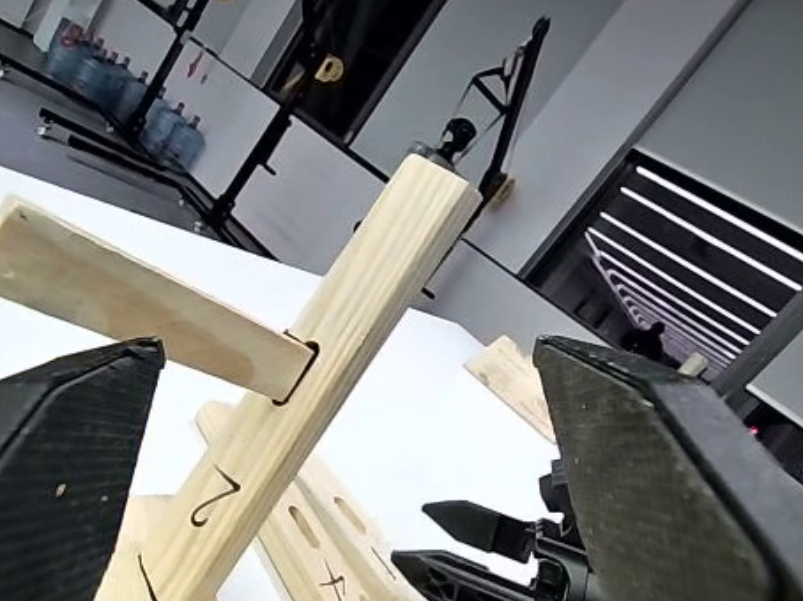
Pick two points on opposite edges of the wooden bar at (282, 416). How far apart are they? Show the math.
Actual size ~ 21.7 cm
Edge pixels: (159, 599), (448, 171)
Size in pixels = sqrt((448 - 159)**2 + (599 - 171)**2) = 516 px
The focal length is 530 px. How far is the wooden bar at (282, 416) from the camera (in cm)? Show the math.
Distance from the camera = focal length * actual size / size in pixels = 530 * 21.7 / 516 = 22.3 cm
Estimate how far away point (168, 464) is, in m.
0.326
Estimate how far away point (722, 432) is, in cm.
6.0
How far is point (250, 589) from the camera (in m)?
0.280
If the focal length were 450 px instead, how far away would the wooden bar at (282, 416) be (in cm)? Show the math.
Distance from the camera = focal length * actual size / size in pixels = 450 * 21.7 / 516 = 18.9 cm
